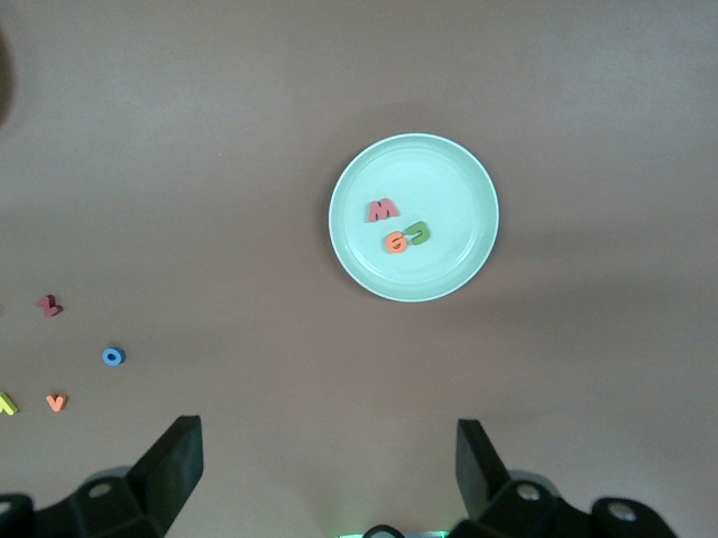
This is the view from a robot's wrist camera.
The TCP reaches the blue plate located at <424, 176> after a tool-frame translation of 3.5 inches right, 5.1 inches up and 14.4 inches forward.
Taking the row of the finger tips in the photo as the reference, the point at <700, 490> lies below it.
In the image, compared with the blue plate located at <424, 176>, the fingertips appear lower.
